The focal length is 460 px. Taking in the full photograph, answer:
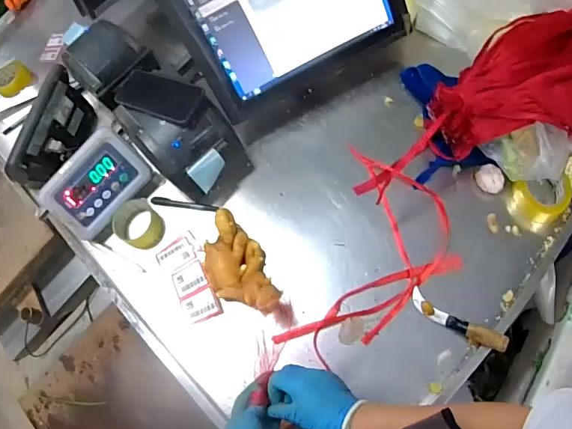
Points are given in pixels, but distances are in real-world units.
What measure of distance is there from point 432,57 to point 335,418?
0.780 metres

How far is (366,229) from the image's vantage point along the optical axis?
0.790 meters

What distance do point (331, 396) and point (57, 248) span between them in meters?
0.973

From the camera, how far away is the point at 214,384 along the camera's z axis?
722mm

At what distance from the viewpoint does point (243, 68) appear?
780mm

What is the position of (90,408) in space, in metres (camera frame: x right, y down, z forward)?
(-0.449, 0.463, 0.953)

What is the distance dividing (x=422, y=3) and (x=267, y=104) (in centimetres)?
42.4

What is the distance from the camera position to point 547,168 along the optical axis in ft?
2.338

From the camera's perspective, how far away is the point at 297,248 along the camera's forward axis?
803 mm

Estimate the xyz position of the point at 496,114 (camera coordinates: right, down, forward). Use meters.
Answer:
(0.358, -0.167, 0.701)

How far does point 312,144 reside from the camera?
2.859 ft

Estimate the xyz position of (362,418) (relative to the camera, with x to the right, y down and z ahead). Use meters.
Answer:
(0.099, 0.231, 0.496)

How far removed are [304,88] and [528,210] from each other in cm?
49.4

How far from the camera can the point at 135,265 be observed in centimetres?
83.3

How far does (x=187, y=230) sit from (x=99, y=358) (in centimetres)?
43.9

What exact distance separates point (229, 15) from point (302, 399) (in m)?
0.591

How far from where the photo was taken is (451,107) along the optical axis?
2.264 ft

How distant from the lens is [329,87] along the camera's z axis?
905 mm
